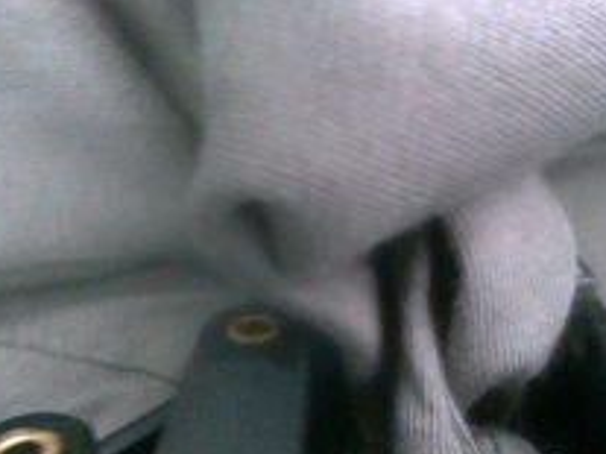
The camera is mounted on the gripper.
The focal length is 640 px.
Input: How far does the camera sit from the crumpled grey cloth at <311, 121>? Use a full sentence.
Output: As far as I can tell, the crumpled grey cloth at <311, 121> is 6.6 cm from the camera.
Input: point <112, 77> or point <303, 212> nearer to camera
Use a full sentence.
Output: Between point <112, 77> and point <303, 212>, the one more in the foreground is point <303, 212>.
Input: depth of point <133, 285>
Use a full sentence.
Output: The image puts point <133, 285> at a depth of 9.9 cm.
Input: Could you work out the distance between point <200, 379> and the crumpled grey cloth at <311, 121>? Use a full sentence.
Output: In the real scene, point <200, 379> and the crumpled grey cloth at <311, 121> are separated by 3.0 cm, point to point.
